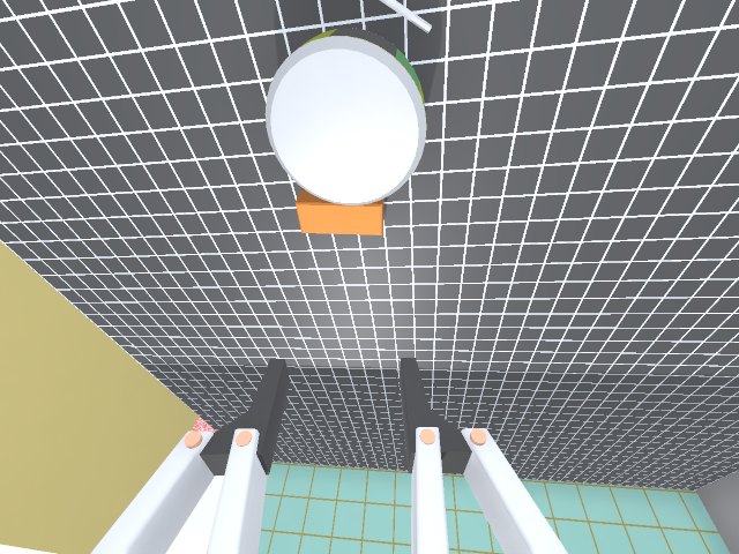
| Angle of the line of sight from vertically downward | 44 deg |
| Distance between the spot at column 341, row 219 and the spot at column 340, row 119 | 7 cm |
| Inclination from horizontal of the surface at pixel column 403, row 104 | 0 deg |
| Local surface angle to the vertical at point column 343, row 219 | 90 deg |
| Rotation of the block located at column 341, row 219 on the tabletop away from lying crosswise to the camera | 2 deg |
